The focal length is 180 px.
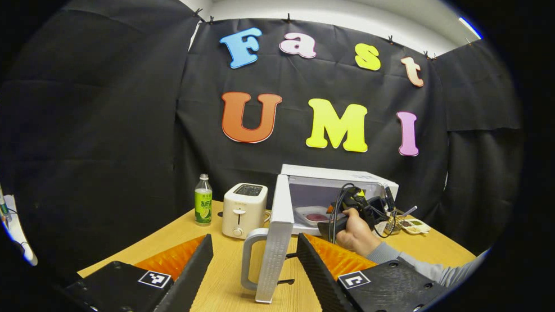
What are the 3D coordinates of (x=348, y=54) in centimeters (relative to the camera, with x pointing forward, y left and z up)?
(88.6, -46.0, 71.1)

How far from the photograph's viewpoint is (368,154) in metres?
0.888

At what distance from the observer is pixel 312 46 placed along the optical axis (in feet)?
2.925

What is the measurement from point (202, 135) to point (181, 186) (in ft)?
1.149

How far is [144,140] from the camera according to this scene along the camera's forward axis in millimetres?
680

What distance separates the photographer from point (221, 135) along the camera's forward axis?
885mm

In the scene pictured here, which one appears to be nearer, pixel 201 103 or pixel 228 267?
pixel 228 267

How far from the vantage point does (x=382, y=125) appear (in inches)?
34.96

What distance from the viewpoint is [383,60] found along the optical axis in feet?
2.878

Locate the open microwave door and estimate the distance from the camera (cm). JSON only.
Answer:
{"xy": [273, 239], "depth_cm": 19.7}

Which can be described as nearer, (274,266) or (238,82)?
(274,266)

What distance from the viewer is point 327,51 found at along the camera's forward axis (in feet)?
2.929

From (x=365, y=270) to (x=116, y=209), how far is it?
0.926 meters

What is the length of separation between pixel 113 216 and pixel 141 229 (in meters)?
0.194

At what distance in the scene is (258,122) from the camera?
35.26 inches

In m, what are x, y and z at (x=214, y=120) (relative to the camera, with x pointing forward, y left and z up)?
(0.881, 0.326, 0.212)

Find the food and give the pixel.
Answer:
(317, 217)

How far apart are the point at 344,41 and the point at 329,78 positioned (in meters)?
0.378

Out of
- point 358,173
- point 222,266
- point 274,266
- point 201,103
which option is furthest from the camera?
point 201,103
